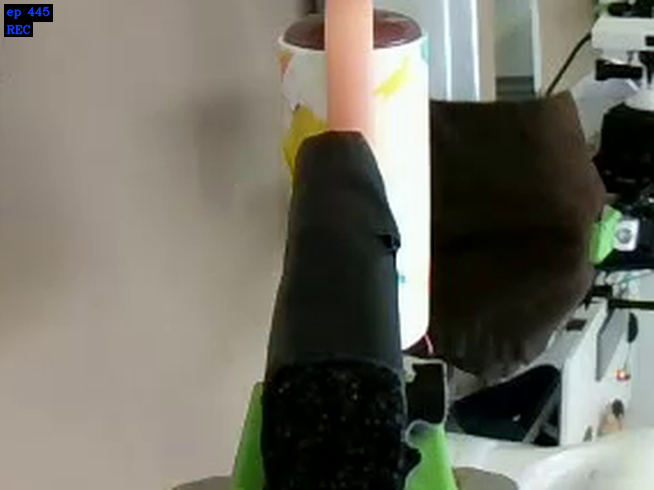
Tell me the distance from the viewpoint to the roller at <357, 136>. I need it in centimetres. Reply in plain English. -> Somewhere near 17.6 cm.
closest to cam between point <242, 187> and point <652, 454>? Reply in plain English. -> Point <242, 187> is closer to the camera.
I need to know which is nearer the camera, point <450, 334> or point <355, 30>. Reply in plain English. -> Going with point <355, 30>.
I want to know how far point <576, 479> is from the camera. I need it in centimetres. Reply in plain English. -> It's about 85.3 cm away.
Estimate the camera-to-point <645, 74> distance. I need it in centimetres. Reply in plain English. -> Somewhere near 52.8 cm.
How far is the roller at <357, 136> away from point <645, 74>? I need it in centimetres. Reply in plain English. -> About 41.8 cm, straight-line.
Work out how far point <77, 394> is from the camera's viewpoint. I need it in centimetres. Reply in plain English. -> Approximately 40.0 cm.
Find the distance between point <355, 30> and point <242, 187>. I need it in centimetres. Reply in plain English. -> I'd say 33.1 cm.
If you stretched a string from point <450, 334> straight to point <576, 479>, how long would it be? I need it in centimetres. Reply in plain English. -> Best guess: 50.5 cm.
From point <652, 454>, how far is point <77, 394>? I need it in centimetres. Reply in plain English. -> Roughly 70.4 cm.
